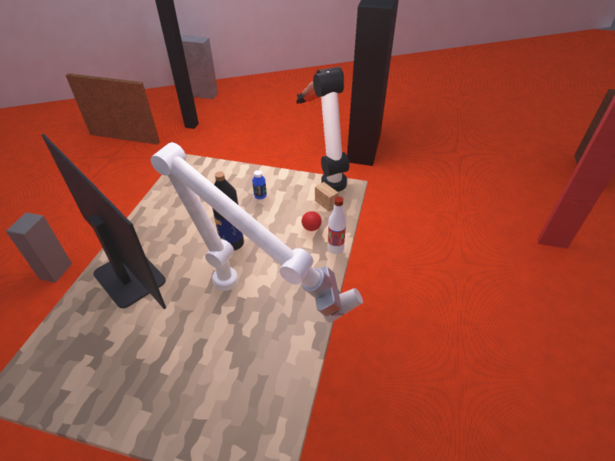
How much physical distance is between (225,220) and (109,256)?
0.374m

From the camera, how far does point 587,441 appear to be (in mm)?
1666

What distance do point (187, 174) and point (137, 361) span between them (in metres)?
0.567

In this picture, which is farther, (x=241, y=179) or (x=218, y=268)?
(x=241, y=179)

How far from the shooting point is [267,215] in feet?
5.471

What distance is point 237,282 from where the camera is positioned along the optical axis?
142.0 centimetres

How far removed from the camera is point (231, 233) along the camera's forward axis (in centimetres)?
147.1

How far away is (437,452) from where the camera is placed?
163.8 cm

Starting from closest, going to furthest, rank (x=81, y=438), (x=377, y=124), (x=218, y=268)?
(x=81, y=438) → (x=218, y=268) → (x=377, y=124)

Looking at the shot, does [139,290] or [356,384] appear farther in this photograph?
[356,384]

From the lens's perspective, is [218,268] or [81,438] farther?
[218,268]

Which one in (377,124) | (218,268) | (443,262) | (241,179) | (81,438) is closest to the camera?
(81,438)

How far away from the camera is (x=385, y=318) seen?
2.075 m

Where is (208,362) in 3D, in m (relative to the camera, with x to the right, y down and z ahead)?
(-0.284, 0.379, 1.223)

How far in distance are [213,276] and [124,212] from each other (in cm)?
150.1

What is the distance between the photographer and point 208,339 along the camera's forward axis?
1275 mm

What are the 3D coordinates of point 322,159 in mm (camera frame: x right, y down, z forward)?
(61, -288, 1723)

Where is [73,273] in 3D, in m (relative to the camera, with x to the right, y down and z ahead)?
(-1.260, 0.230, 2.288)

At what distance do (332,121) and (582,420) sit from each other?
1.568 metres

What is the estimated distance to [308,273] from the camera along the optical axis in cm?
106.9

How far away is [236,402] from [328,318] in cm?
33.4

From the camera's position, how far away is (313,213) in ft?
5.158

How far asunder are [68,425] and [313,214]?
0.970m
